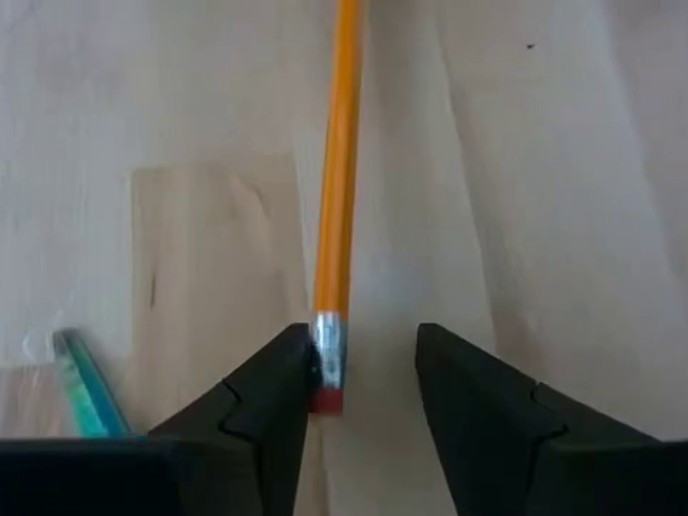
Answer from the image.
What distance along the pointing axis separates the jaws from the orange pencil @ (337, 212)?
0.6 centimetres
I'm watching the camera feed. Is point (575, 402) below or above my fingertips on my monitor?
Below
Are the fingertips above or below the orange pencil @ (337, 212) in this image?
Below
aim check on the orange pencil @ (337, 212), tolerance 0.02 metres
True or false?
False
